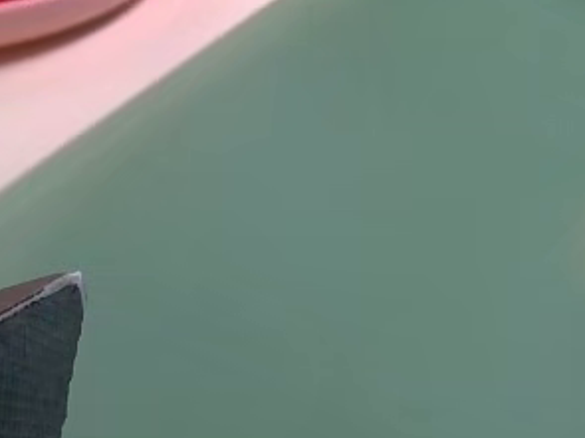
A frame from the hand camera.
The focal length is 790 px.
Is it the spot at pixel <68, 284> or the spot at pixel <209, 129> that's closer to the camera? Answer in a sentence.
Comparing the spot at pixel <68, 284> with the spot at pixel <209, 129>, the nearer to the camera is the spot at pixel <68, 284>.
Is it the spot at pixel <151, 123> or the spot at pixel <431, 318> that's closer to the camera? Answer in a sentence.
Comparing the spot at pixel <151, 123> with the spot at pixel <431, 318>, the nearer to the camera is the spot at pixel <431, 318>.
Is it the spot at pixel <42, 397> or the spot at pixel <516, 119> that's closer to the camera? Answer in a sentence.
Comparing the spot at pixel <42, 397> with the spot at pixel <516, 119>, the nearer to the camera is the spot at pixel <42, 397>.
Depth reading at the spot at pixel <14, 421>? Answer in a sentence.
The spot at pixel <14, 421> sits 7.8 cm from the camera.
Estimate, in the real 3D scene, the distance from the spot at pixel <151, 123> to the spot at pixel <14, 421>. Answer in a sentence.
The spot at pixel <151, 123> and the spot at pixel <14, 421> sit about 16.5 cm from each other.
